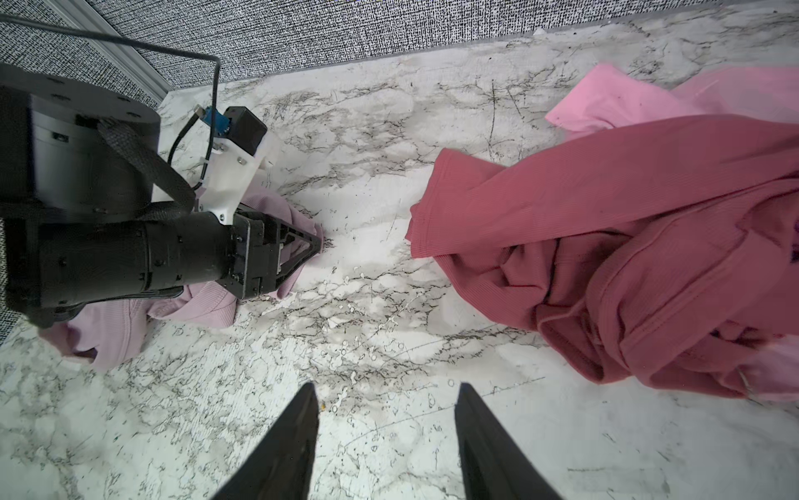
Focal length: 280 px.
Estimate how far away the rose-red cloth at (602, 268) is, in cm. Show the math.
Actual size ~ 18.4 cm
Endpoints: (602, 131), (602, 382)
Size in pixels = 382 - 131 = 251 px
Distance = focal length * actual size / size in pixels = 280 * 18.4 / 251 = 20.5 cm
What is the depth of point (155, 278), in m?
0.20
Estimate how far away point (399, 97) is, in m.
0.41
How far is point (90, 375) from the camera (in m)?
0.37
